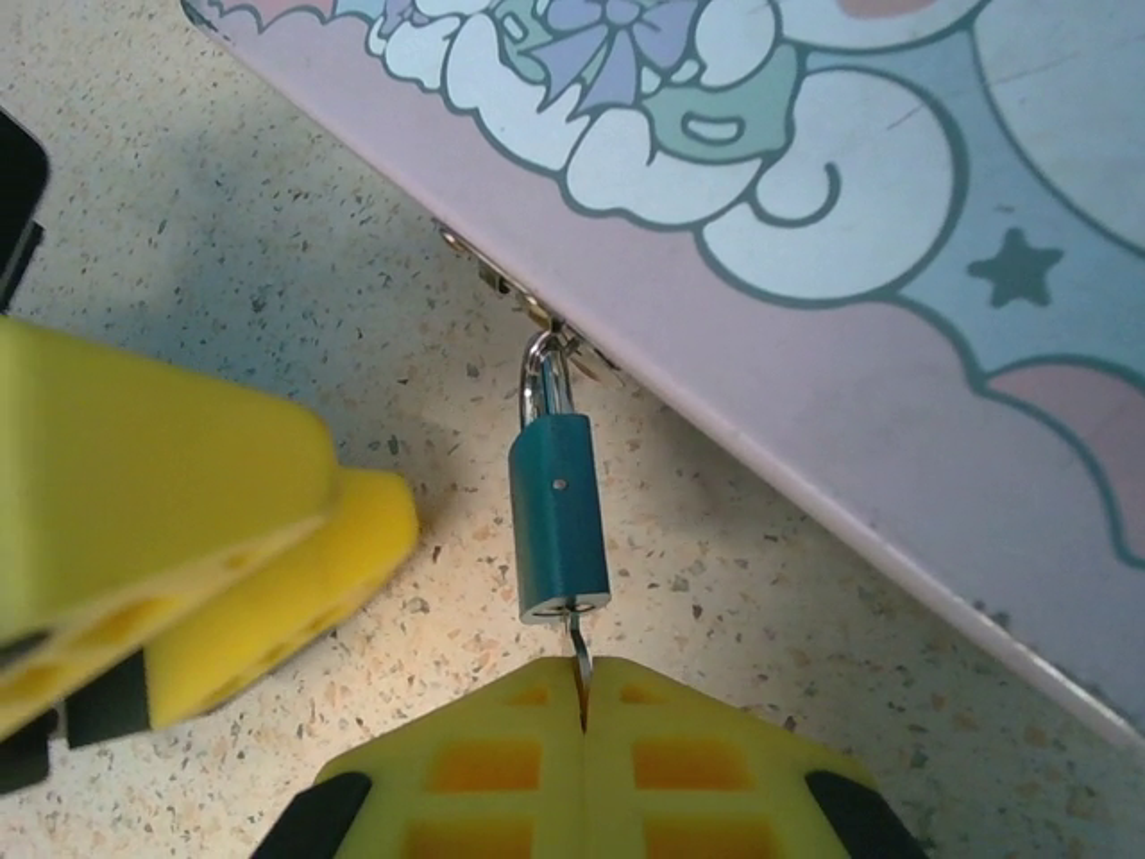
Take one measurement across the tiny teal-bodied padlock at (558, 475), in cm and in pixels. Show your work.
Actual span ≈ 1.2 cm
Endpoints: (511, 479), (595, 472)
Apparent span = √((595 − 511)² + (479 − 472)²) = 84 px
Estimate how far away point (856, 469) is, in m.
0.052
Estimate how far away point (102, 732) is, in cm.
13.2
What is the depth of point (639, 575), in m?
0.134
